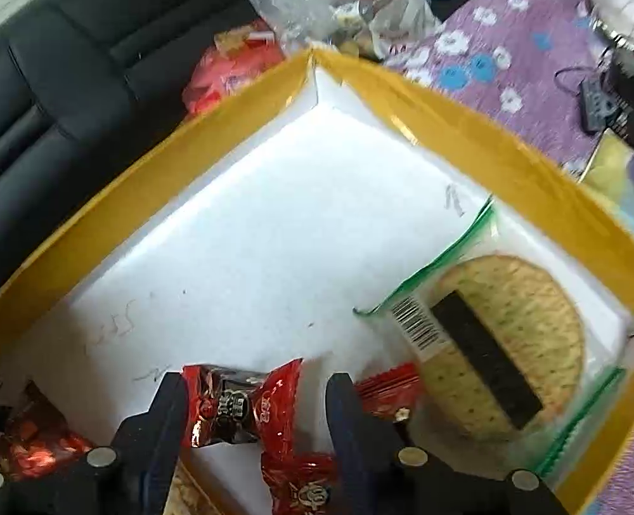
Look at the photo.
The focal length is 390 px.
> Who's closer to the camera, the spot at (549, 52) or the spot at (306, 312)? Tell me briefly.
Pretty sure it's the spot at (306, 312).
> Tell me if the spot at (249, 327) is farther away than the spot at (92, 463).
yes
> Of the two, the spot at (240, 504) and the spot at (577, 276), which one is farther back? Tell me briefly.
The spot at (577, 276) is deeper.
